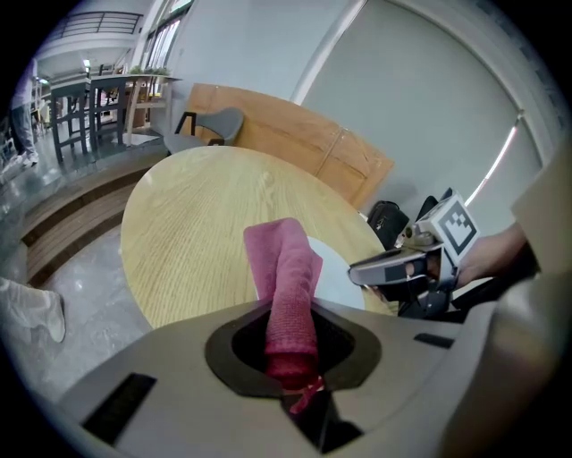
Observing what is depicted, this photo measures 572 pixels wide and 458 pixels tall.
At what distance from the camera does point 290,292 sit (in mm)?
87

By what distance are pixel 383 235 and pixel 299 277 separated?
46.95 inches

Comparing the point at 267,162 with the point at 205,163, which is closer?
the point at 205,163

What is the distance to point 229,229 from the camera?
0.550 feet

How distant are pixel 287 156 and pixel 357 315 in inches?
41.40

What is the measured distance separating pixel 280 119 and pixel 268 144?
20.7 centimetres

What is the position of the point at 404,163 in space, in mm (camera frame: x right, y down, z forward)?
(924, -525, 807)

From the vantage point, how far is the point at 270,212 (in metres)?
0.232

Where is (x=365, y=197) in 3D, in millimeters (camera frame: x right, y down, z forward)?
(552, -226, 865)

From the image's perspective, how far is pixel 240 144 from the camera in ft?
3.299

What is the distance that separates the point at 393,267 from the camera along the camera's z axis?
0.487 ft

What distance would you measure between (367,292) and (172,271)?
0.277 meters

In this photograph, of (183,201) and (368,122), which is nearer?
(183,201)

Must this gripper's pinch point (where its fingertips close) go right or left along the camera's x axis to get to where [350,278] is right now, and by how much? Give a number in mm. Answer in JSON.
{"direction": "right", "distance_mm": 90}

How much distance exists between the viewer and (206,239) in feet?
0.468

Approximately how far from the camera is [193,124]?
84.4 centimetres

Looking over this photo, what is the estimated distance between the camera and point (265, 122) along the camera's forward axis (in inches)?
33.72

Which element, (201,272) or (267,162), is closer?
(201,272)

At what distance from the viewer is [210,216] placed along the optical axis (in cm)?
16.7

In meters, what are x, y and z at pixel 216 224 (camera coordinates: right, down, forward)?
(-0.094, -0.006, 0.164)

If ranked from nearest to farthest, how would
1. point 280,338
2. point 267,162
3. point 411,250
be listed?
point 280,338
point 411,250
point 267,162

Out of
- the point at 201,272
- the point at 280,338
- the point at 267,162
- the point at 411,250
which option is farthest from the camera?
the point at 267,162

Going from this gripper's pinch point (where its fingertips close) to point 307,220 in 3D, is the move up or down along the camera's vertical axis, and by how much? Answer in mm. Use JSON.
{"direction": "up", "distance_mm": 71}

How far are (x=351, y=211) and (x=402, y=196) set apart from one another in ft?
3.069

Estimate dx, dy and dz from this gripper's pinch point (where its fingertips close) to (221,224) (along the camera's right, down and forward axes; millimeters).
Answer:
(-96, -59, 56)

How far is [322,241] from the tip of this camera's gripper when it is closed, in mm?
143

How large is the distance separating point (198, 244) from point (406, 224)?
4.647 ft
